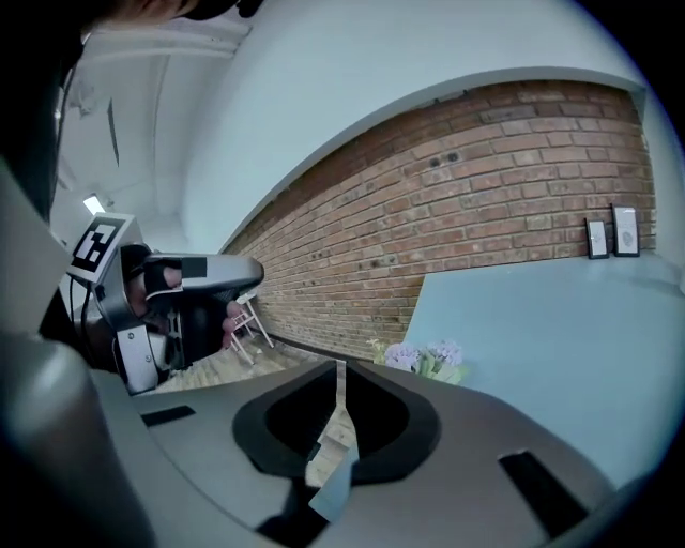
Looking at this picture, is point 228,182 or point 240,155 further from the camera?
point 228,182

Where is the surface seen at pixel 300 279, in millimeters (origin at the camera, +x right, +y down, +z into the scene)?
(-306, -6, 1236)

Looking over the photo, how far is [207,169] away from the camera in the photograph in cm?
115.0

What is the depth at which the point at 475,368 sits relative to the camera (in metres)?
0.229

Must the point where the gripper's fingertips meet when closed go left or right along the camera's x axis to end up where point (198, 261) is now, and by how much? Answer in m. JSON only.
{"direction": "left", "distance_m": 0.111}

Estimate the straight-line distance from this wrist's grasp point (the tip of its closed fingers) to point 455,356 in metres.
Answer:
0.195

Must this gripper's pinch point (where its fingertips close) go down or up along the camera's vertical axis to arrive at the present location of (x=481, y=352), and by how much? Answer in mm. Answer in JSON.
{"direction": "down", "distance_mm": 94}

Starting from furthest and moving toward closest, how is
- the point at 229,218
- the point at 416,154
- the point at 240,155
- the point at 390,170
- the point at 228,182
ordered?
1. the point at 229,218
2. the point at 228,182
3. the point at 240,155
4. the point at 390,170
5. the point at 416,154

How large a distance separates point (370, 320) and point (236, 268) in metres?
0.958

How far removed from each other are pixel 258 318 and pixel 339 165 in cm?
229.7

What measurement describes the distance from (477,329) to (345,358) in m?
1.217

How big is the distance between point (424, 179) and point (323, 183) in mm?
495

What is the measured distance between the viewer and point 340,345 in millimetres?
1316

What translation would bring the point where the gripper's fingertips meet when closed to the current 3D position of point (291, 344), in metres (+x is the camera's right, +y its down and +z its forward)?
(-0.582, 0.729, 1.769)

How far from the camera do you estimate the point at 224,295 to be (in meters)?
0.141

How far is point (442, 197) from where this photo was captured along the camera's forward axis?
0.522m

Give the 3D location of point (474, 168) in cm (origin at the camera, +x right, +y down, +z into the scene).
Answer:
(48.5, -40.3, 40.9)

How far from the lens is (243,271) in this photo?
5.41 inches

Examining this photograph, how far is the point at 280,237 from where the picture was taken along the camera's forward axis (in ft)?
3.772

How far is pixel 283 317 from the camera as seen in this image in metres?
1.714

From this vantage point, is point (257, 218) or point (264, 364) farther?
point (264, 364)

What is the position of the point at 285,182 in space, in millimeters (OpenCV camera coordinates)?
(-300, -544, 790)

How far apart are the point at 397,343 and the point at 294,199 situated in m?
1.109

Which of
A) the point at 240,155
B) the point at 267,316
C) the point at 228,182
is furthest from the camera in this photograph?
the point at 267,316

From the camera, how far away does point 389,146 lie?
534 mm

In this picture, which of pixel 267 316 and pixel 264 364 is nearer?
pixel 264 364

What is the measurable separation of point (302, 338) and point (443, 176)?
69.63 inches
